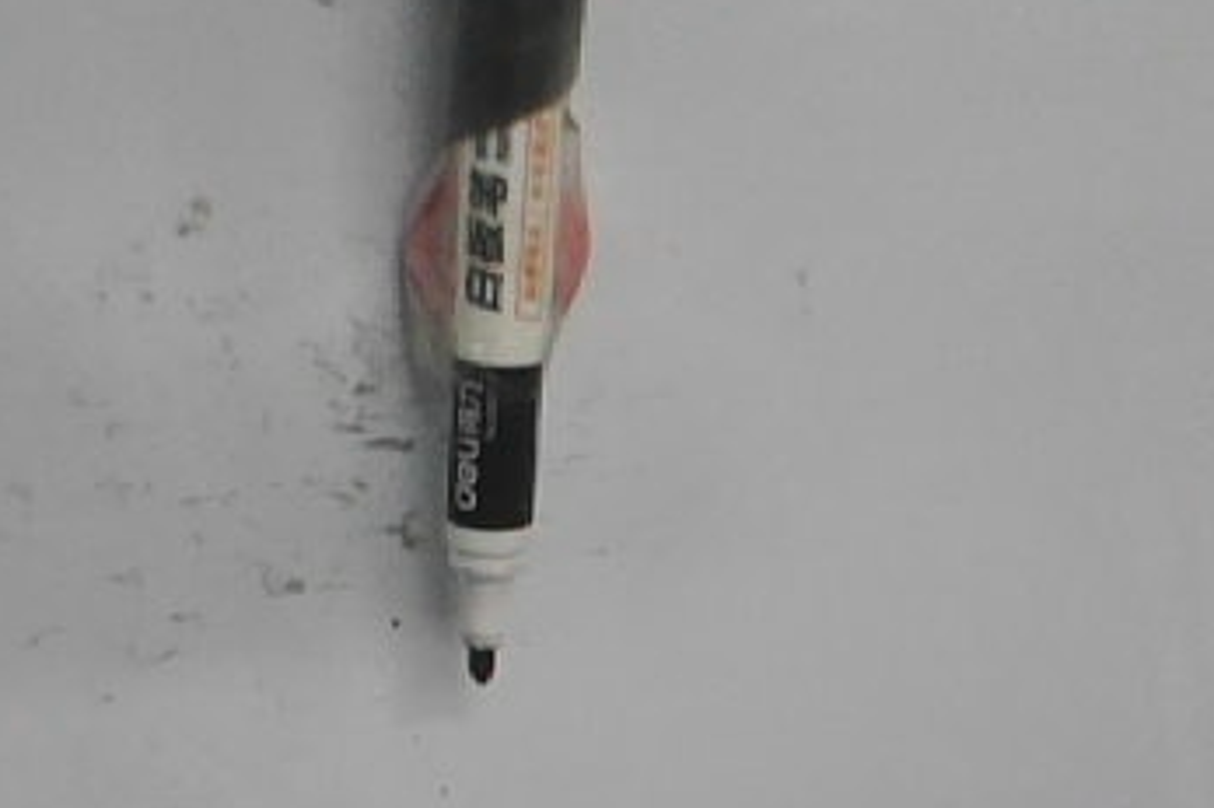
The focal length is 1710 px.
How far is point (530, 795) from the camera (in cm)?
32.8
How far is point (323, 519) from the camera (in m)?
0.306
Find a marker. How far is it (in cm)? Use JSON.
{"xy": [516, 295], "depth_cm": 26.4}
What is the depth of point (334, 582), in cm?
31.0
